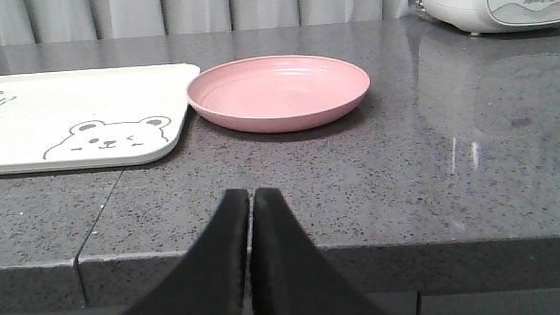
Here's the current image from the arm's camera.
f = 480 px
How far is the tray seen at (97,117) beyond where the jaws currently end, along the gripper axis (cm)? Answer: In the gripper's forward direction, the gap from the tips to the tray seen at (97,117) measures 38.1 centimetres.
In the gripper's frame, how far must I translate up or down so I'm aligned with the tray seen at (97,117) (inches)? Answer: The up/down move of the end effector in its own frame that lines it up with the tray seen at (97,117) is 5.0 inches down.
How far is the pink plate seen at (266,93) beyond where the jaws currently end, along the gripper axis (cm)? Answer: In the gripper's forward direction, the gap from the tips to the pink plate seen at (266,93) measures 41.3 centimetres.
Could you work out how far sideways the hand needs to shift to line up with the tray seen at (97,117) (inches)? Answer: The left/right gap between the gripper fingers and the tray seen at (97,117) measures 6.4 inches to the left.
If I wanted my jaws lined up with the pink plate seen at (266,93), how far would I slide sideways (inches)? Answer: The lateral move that lines the hand up with the pink plate seen at (266,93) is 0.9 inches to the right.
